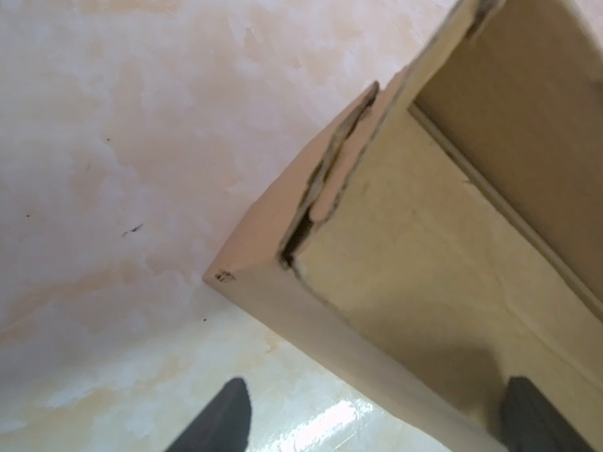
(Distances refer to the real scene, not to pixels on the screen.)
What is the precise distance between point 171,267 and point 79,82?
10.3 cm

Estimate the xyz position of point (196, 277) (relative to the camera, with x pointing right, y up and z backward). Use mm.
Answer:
(-54, -25, -219)

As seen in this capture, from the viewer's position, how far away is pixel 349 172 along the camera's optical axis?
0.077 meters

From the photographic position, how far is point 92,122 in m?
0.213

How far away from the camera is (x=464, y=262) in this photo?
99 millimetres

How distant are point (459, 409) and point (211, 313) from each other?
0.155 m

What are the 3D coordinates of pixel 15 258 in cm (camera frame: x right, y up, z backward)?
(-12.6, -1.2, -19.8)

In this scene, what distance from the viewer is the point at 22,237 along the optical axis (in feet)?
0.654

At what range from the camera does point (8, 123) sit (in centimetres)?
20.3

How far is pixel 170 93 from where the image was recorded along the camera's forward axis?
0.744 ft

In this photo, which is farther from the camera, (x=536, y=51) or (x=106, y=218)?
(x=106, y=218)

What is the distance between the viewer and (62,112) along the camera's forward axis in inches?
8.27

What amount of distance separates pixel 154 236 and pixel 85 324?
0.047m

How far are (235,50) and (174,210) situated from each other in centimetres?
10.4

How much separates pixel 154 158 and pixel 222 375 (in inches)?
4.60

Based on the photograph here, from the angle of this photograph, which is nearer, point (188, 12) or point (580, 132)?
point (580, 132)

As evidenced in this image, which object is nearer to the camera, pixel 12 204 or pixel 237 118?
pixel 12 204

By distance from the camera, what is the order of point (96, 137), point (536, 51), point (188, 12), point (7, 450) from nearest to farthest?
1. point (536, 51)
2. point (7, 450)
3. point (96, 137)
4. point (188, 12)

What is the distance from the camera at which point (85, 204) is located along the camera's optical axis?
0.208m

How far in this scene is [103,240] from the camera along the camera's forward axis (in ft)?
0.684

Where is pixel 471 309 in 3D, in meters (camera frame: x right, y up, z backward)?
(0.048, -0.022, -0.097)

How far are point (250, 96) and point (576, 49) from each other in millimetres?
205

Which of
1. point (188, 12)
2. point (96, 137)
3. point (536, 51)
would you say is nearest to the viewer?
point (536, 51)
